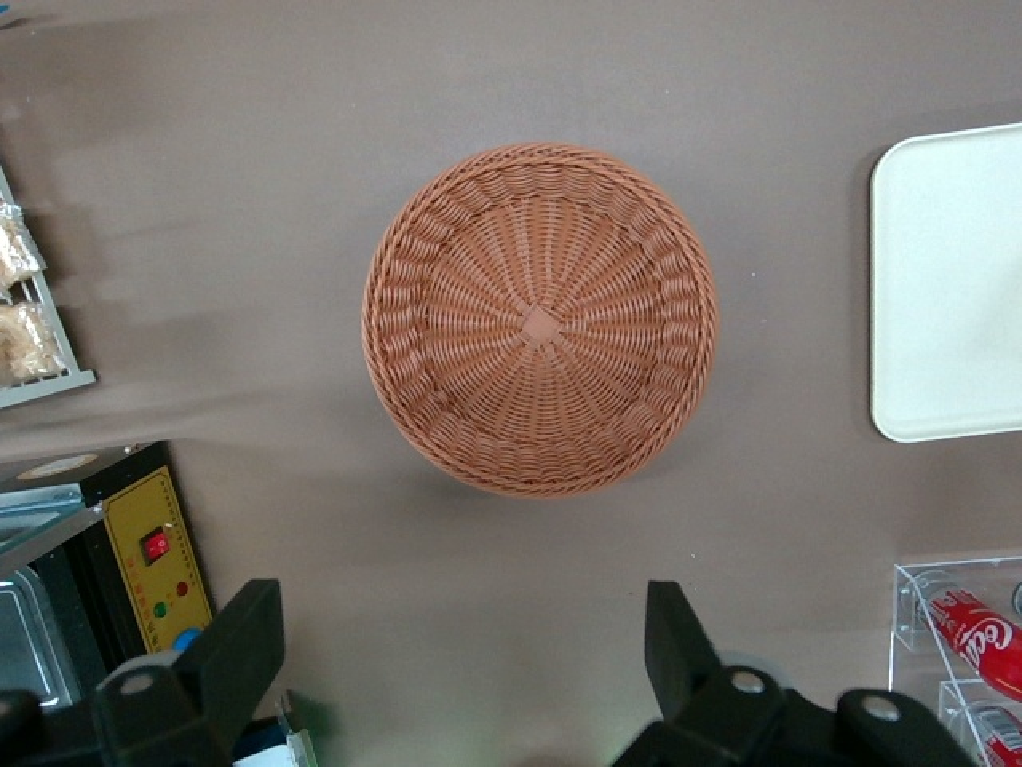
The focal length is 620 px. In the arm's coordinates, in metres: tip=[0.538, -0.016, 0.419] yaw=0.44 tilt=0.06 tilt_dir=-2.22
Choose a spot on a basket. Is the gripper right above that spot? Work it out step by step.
Basket: pixel (542, 320)
Going straight down, the gripper lands at: (523, 362)
Error right in the image ~ 0.017 m
Error up in the image ~ 0.038 m
Image right, in the arm's axes = (cos(yaw), sin(yaw)) = (cos(0.44), sin(0.44)) = (0.905, 0.426)
Image up, in the arm's axes = (-sin(yaw), cos(yaw)) = (-0.426, 0.905)
Move = error right * image right + error up * image up = 0.017 * (0.905, 0.426) + 0.038 * (-0.426, 0.905) = (-0.001, 0.042) m
Goal = tip + move = (0.538, -0.016) + (-0.001, 0.042) = (0.537, 0.026) m
Distance to move = sqrt((-0.001)**2 + 0.042**2) = 0.042 m
Lined up (within 0.02 m)? 0.042 >= 0.02, so no
